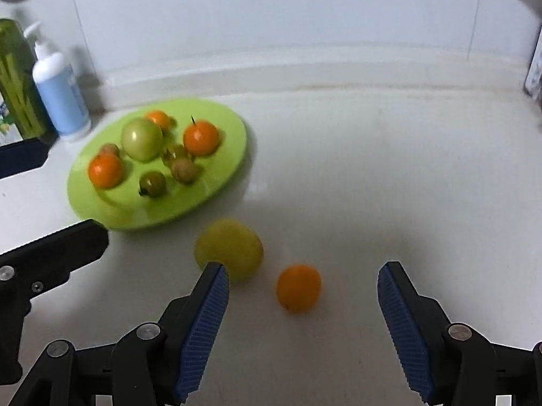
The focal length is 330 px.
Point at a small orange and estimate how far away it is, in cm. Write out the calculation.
Position in the image: (299, 283)
Edges: (276, 288), (320, 288)
Span in pixels = 320 − 276 = 44 px
True span ≈ 3.1 cm
Distance from the camera = focal length × true span ÷ span in pixels = 330 × 3.1 ÷ 44 = 23.2 cm
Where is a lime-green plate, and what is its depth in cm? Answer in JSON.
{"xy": [119, 208], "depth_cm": 29.3}
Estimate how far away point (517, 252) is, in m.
0.252
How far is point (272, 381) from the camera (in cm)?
19.0
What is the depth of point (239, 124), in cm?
36.8
